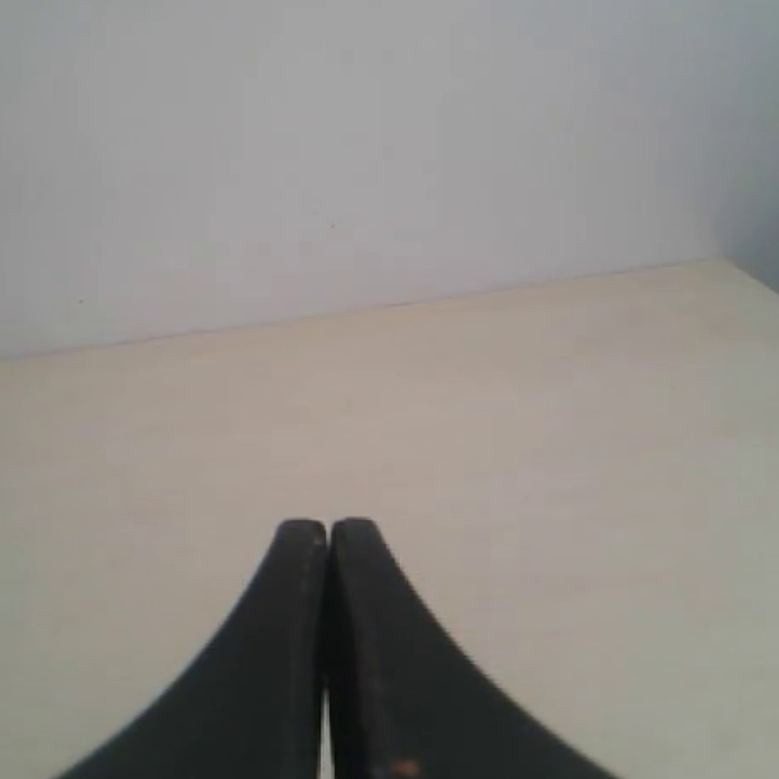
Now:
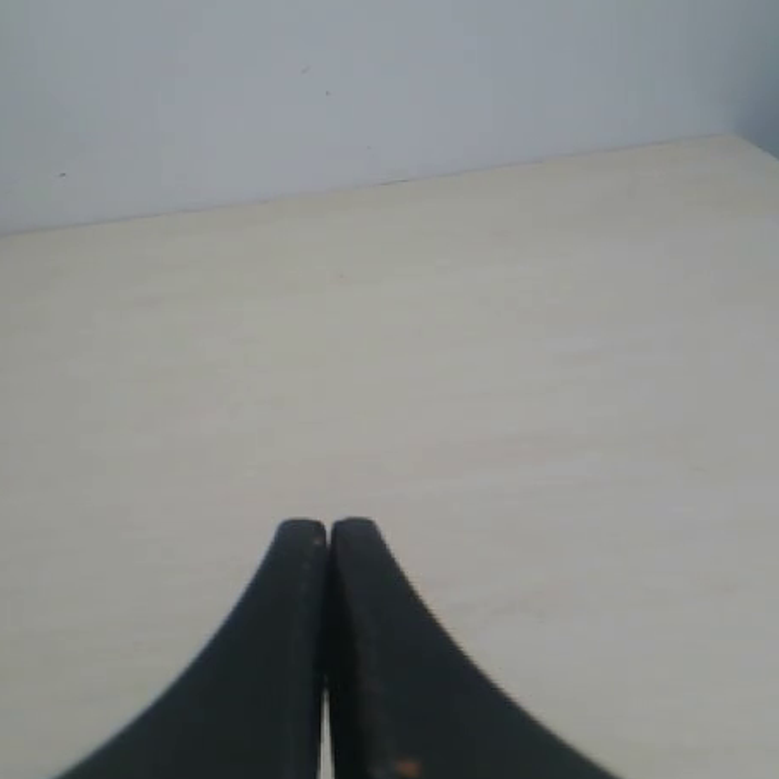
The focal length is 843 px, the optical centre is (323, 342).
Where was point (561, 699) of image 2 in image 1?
out of view
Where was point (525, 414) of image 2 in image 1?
[533, 557]
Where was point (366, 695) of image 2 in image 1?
on the gripper
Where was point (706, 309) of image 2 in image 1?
[704, 447]
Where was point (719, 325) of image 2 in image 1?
[718, 463]
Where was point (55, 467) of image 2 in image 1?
[77, 609]
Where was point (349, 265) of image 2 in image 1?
[359, 393]
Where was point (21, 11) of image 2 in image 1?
[52, 158]
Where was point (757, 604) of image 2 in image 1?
[760, 767]
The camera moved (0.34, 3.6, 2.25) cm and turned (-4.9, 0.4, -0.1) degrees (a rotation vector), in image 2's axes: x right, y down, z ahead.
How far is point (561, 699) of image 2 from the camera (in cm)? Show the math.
Match in image 1: out of view, so can't triangulate
Depth by eye ≈ 28.4 cm
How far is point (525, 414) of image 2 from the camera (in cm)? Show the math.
Match in image 1: (533, 557)
Lens distortion: small
With the camera's turn undone = (533, 557) rotated by (4.9, -0.4, 0.1) degrees = (523, 482)
Shift in y = 482 - 414 = 68 px
Pixels from centre = 482 - 342 = 140 px
Depth = (focal length · move down - pixels from centre · move ahead) / shift = (843 · 3.6 - 140 · 2.25) / 68 = (3034.8 - 315) / 68 = 2719.8 / 68 = 40.0 cm
